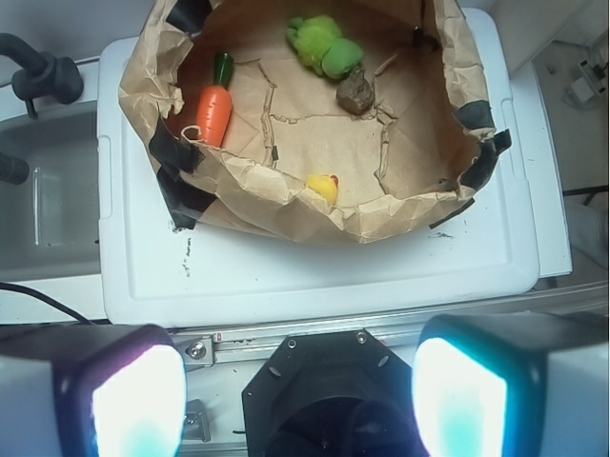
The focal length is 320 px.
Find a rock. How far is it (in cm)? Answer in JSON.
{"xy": [355, 93], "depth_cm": 28.4}
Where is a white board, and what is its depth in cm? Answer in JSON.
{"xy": [315, 270], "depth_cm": 29.4}
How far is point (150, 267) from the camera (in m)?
0.299
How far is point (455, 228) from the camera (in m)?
0.296
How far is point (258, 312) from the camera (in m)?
0.292
